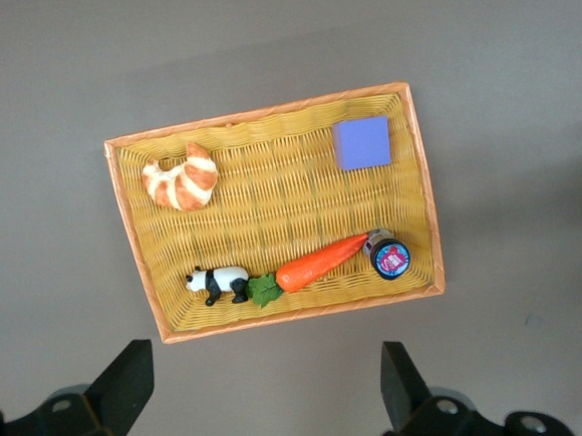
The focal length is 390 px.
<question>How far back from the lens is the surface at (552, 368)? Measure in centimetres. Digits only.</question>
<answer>60.9</answer>
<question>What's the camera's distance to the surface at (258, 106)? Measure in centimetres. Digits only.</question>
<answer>54.6</answer>
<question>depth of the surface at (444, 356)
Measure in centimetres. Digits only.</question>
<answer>60.5</answer>
